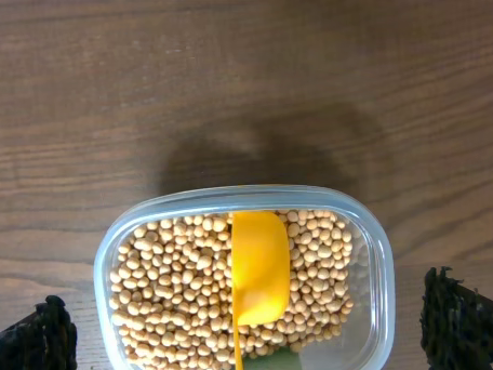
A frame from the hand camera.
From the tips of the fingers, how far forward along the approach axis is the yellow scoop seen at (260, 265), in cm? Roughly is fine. 9cm
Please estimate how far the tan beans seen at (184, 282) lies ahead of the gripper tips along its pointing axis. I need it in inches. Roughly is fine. 4in
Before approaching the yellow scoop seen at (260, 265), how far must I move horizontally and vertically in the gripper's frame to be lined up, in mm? Right by 14mm, down by 46mm
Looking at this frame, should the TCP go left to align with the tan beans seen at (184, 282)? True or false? True
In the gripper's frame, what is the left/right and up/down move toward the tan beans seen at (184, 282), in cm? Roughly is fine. Left by 3cm, down by 6cm
